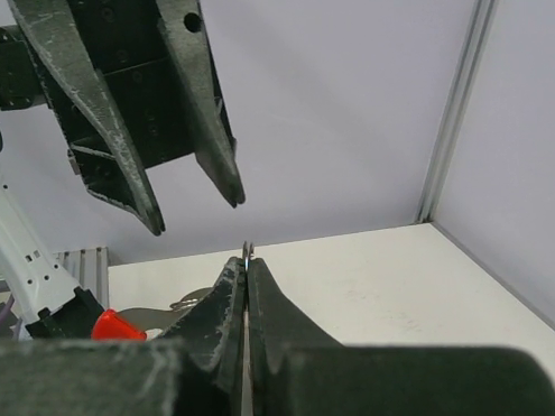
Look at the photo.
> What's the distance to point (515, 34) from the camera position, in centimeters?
78.8
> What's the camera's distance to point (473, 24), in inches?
33.4
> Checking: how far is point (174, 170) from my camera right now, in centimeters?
80.6
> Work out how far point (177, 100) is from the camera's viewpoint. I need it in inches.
8.5
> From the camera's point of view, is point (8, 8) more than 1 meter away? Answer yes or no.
no
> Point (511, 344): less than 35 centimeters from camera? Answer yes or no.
no
